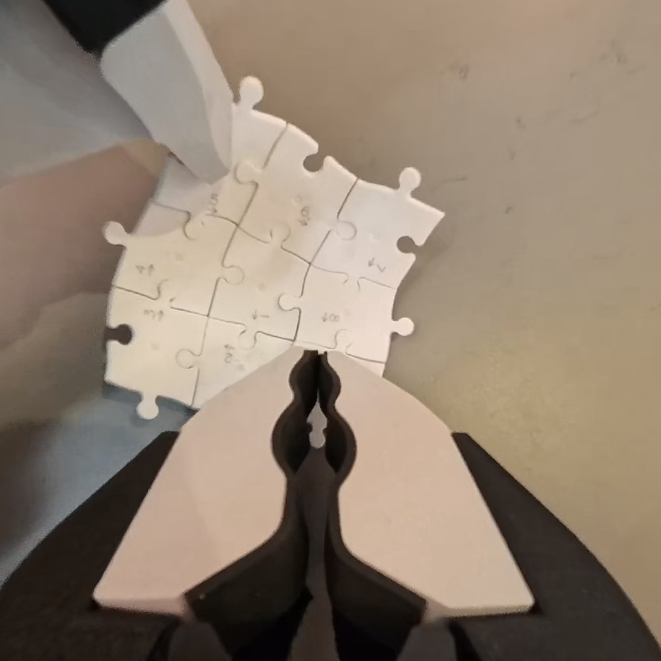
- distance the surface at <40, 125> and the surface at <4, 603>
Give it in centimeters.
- Approximately 7.5 cm.
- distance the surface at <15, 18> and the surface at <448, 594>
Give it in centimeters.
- Approximately 10.0 cm.
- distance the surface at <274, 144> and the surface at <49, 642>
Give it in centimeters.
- Approximately 11.5 cm.
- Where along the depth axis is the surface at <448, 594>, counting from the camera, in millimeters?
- Somewhere near 60 mm.
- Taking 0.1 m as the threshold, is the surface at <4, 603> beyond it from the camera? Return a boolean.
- False
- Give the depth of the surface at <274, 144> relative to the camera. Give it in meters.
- Roughly 0.124 m from the viewpoint.
